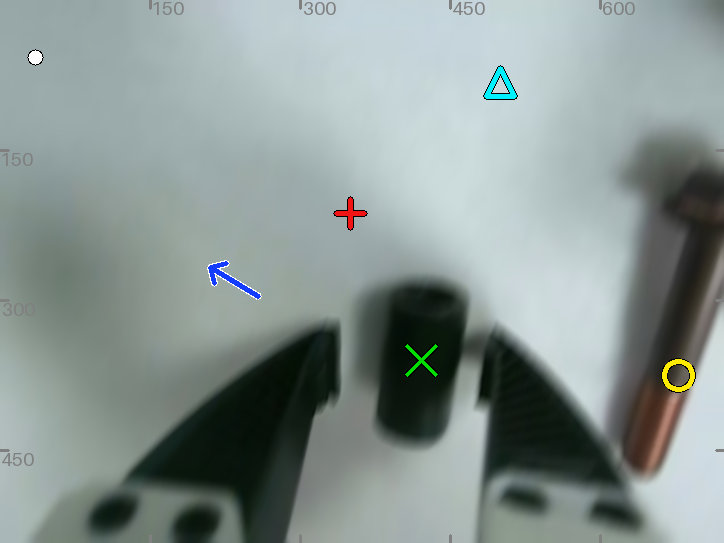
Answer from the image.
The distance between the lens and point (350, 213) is 12.1 cm.
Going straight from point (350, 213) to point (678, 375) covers 8.7 cm.
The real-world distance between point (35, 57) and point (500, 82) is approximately 10.0 cm.
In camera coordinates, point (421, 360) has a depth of 12.0 cm.
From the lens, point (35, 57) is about 10.8 cm away.
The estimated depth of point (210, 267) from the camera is 12.5 cm.
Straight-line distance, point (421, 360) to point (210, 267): 5.6 cm.
